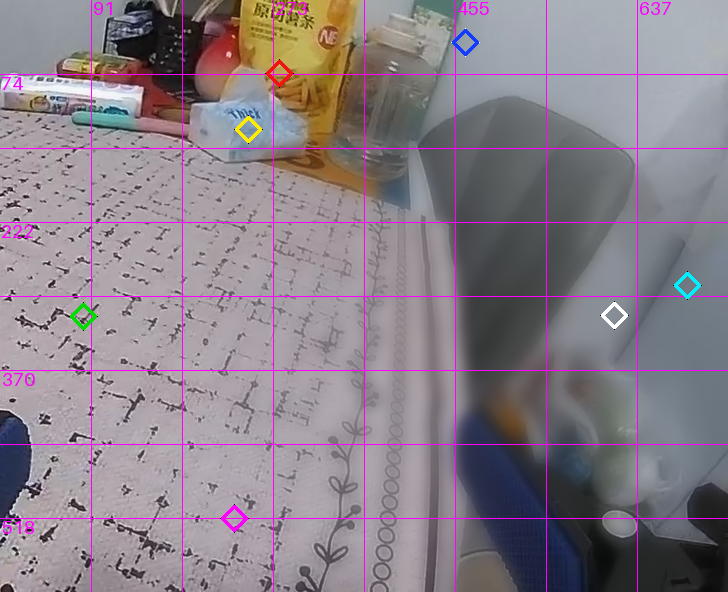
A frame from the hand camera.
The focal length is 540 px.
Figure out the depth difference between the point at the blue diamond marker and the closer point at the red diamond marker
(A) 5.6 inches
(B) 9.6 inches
B
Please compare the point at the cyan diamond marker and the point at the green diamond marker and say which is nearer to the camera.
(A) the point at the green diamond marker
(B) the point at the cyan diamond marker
A
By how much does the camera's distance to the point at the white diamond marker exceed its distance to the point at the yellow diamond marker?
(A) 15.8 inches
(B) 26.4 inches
B
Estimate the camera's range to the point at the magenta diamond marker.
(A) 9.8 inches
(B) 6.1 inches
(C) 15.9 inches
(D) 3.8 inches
A
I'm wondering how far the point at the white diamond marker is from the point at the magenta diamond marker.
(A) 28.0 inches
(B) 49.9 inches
B
